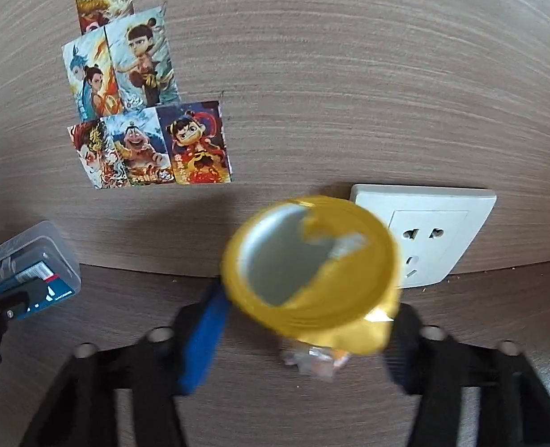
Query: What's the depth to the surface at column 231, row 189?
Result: 12.8 centimeters
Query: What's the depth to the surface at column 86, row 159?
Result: 11.8 centimeters
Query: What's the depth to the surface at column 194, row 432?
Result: 11.2 centimeters
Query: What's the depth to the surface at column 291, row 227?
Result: 9.9 centimeters
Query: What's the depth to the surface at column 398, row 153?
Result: 10.8 centimeters
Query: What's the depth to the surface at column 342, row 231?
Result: 9.4 centimeters
